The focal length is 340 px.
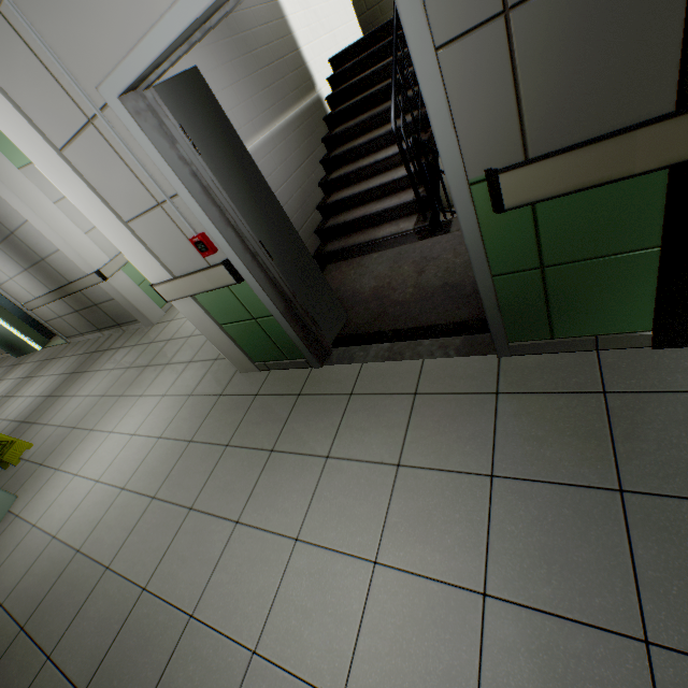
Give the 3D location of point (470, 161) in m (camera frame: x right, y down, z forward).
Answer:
(0.53, -0.76, 1.43)

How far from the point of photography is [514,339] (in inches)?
80.7

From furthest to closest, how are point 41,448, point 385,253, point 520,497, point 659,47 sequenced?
1. point 41,448
2. point 385,253
3. point 520,497
4. point 659,47

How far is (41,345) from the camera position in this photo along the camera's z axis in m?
8.62

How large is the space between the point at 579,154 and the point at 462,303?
1.47 metres

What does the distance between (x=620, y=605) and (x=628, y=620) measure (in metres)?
0.04

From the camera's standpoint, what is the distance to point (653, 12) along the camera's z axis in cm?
100

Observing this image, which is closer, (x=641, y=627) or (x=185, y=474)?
(x=641, y=627)

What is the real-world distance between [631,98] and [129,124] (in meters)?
2.19

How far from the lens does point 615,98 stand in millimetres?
1152

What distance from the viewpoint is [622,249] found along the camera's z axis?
4.90ft

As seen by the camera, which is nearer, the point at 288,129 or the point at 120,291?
the point at 288,129

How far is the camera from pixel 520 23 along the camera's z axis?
3.59 ft

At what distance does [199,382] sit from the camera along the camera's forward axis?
3.74 m

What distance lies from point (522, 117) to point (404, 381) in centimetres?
159

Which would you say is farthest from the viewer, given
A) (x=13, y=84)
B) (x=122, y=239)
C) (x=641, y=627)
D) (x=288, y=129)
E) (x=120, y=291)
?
(x=120, y=291)

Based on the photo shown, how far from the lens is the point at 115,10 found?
144 cm

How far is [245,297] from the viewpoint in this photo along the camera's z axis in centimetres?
259

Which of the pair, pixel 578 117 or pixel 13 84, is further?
pixel 13 84

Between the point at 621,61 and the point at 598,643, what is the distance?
1.91 m

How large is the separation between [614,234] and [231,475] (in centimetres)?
266

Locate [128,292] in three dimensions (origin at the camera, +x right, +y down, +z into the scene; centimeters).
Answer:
(-348, -82, 555)

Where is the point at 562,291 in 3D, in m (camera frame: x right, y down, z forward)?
(1.10, -0.26, 1.73)
